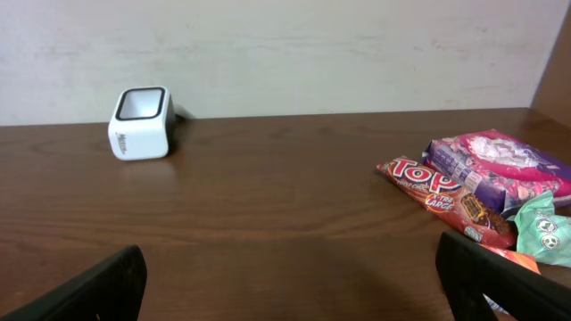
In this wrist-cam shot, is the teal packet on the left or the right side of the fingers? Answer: right
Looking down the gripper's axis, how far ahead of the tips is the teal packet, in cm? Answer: 14.1 centimetres
